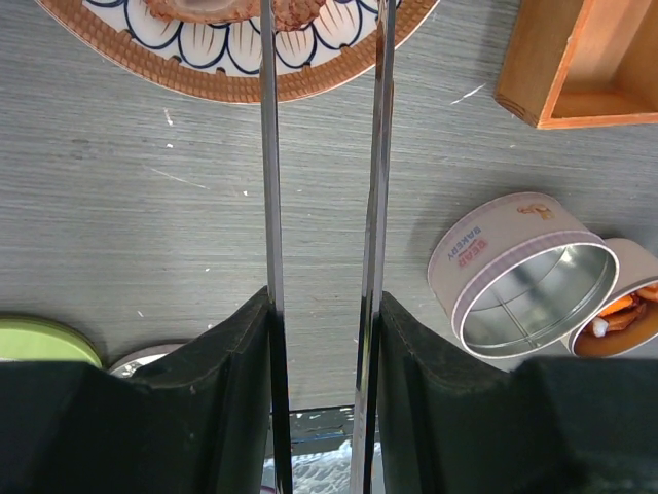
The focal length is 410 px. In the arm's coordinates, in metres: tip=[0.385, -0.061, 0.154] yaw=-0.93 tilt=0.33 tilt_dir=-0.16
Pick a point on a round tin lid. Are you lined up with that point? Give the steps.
Round tin lid: at (28, 339)
Spot straight below the gripper: (273, 146)
Error right in the picture ≈ -0.189 m
Error up in the picture ≈ -0.128 m
Picture right, in the arm's axes = (cos(yaw), sin(yaw)) = (cos(-0.93), sin(-0.93)) = (0.598, -0.802)
Picture up, in the arm's axes = (-sin(yaw), cos(yaw)) = (0.802, 0.598)
Move = error right × picture right + error up × picture up = -0.189 × (0.598, -0.802) + (-0.128) × (0.802, 0.598) = (-0.216, 0.075) m
New position = tip + move = (0.385, -0.061) + (-0.216, 0.075) = (0.169, 0.014) m
Distance to move = √((-0.216)² + 0.075²) = 0.229 m
Lined up (within 0.02 m)? 0.229 ≥ 0.02, so no
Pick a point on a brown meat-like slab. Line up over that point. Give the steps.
Brown meat-like slab: at (295, 20)
Spot straight below the gripper: (273, 146)
Error right in the picture ≈ 0.010 m
Error up in the picture ≈ 0.076 m
Picture right, in the arm's axes = (cos(yaw), sin(yaw)) = (cos(-0.93), sin(-0.93)) = (0.598, -0.802)
Picture up, in the arm's axes = (-sin(yaw), cos(yaw)) = (0.802, 0.598)
Move = error right × picture right + error up × picture up = 0.010 × (0.598, -0.802) + 0.076 × (0.802, 0.598) = (0.067, 0.037) m
New position = tip + move = (0.385, -0.061) + (0.067, 0.037) = (0.452, -0.024) m
Distance to move = √(0.067² + 0.037²) = 0.077 m
Lined up already (within 0.02 m)? 0.077 ≥ 0.02, so no
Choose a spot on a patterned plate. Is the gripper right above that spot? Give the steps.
Patterned plate: at (204, 61)
Spot straight below the gripper: (273, 146)
Error right in the picture ≈ -0.033 m
Error up in the picture ≈ 0.058 m
Picture right, in the arm's axes = (cos(yaw), sin(yaw)) = (cos(-0.93), sin(-0.93)) = (0.598, -0.802)
Picture up, in the arm's axes = (-sin(yaw), cos(yaw)) = (0.802, 0.598)
Move = error right × picture right + error up × picture up = -0.033 × (0.598, -0.802) + 0.058 × (0.802, 0.598) = (0.027, 0.061) m
New position = tip + move = (0.385, -0.061) + (0.027, 0.061) = (0.412, 0.000) m
Distance to move = √(0.027² + 0.061²) = 0.067 m
Lined up (within 0.02 m)? 0.067 ≥ 0.02, so no
